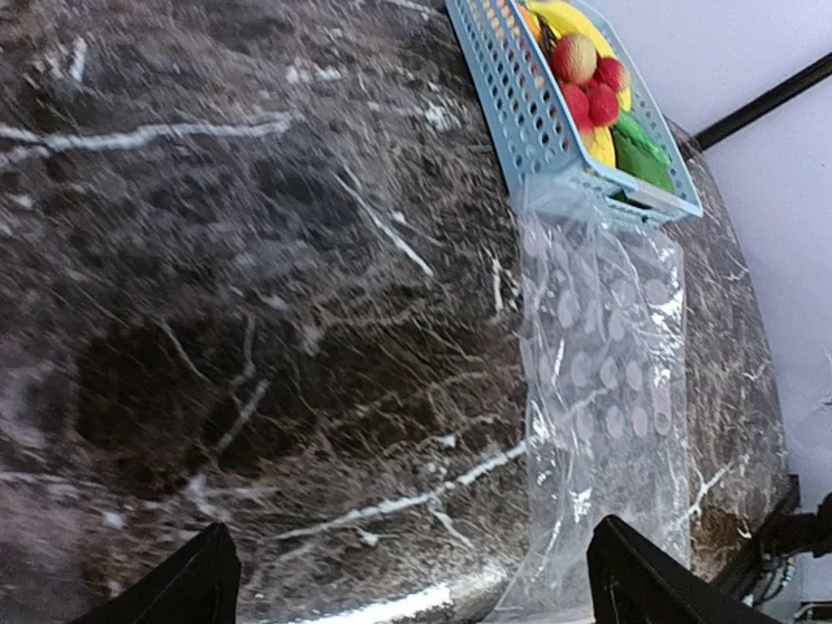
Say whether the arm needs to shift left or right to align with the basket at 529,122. right
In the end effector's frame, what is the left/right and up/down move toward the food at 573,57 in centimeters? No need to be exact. right 14 and up 16
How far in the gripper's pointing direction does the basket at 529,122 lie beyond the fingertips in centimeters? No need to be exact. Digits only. 28
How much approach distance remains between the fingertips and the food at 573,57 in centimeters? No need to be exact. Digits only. 32
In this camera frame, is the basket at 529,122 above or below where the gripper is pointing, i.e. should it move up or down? up
